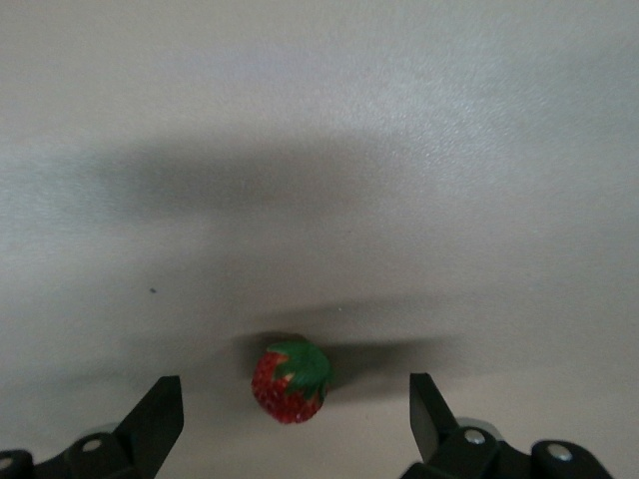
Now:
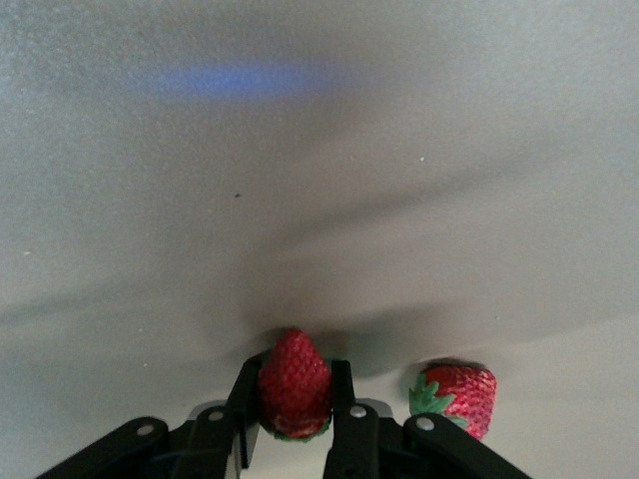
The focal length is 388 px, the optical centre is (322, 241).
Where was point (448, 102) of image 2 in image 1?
out of view
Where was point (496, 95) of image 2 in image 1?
out of view
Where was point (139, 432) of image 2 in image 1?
on the gripper
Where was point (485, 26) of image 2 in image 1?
out of view
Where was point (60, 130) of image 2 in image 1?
out of view
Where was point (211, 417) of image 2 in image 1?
on the gripper
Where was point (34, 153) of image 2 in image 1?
out of view
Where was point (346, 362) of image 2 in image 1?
on the gripper
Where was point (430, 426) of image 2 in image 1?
on the gripper
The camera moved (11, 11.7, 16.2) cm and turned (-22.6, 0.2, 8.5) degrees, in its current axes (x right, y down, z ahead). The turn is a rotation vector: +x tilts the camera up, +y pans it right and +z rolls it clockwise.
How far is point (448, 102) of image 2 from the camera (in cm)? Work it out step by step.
Same point in image 1: out of view, so can't triangulate
Depth ≈ 10.2 cm
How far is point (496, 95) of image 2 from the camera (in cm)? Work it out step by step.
Same point in image 1: out of view, so can't triangulate
Depth ≈ 10.2 cm
